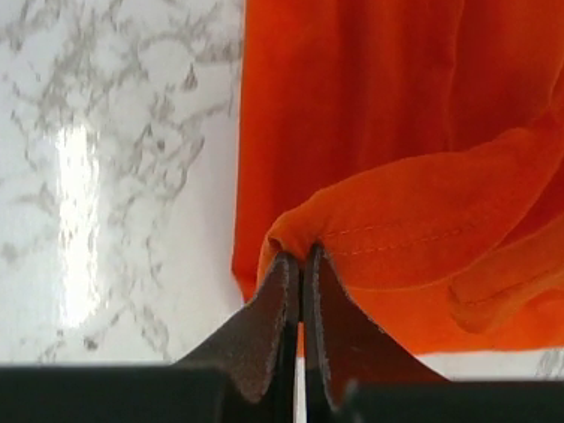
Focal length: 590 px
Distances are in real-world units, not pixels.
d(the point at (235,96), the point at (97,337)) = 0.13 m
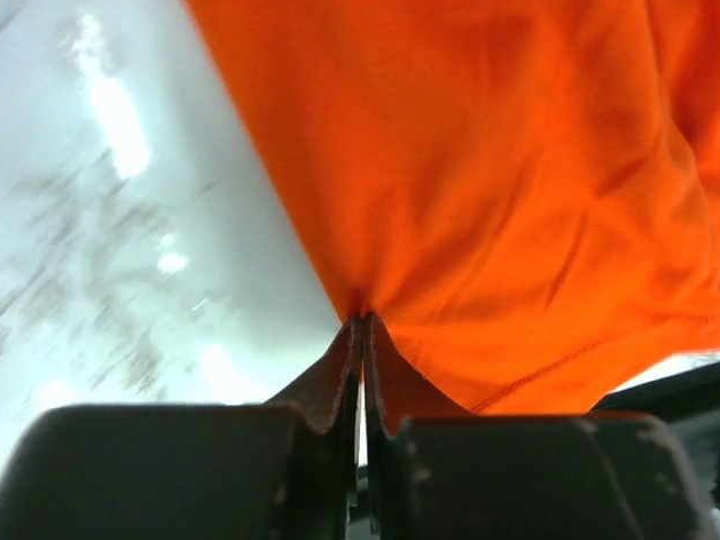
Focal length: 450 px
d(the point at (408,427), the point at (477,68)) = 0.11 m
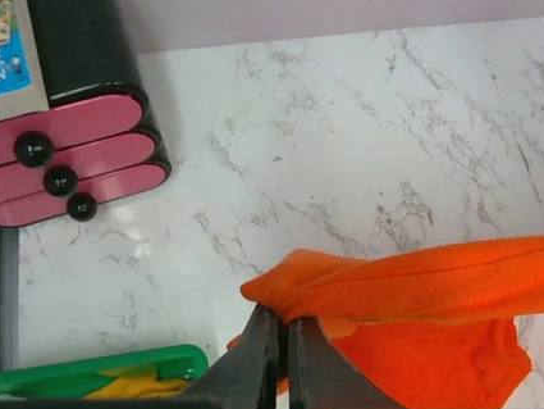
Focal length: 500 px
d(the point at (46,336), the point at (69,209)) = 0.13 m
